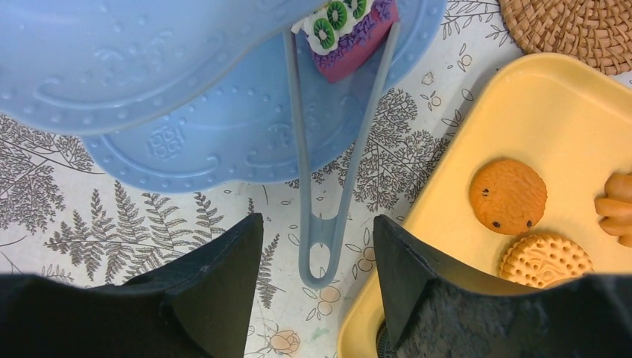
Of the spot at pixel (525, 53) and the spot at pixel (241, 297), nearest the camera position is the spot at pixel (241, 297).
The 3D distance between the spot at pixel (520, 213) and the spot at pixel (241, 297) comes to 159 mm.
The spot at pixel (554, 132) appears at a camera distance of 181 mm.
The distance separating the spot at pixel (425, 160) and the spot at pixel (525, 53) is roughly 82 mm.
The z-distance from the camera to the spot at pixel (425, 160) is 191 mm.
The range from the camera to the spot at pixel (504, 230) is 183 mm.
